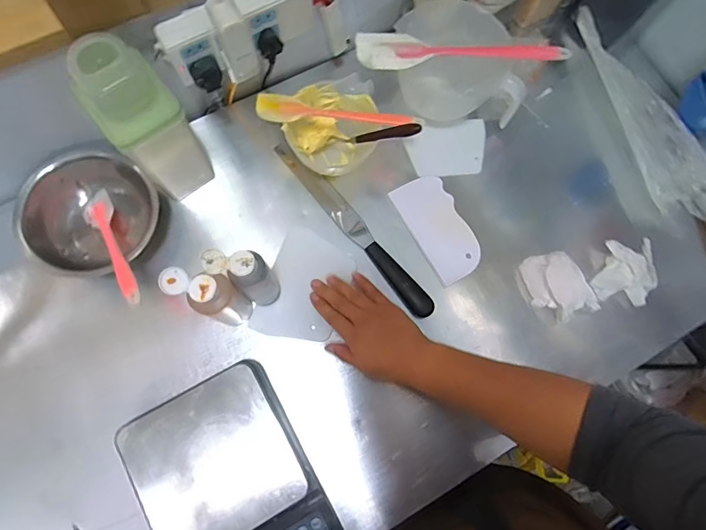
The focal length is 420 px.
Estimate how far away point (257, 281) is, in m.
0.474
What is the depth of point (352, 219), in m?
0.577
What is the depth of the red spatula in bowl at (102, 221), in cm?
51.1
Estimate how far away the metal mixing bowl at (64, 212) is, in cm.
53.7
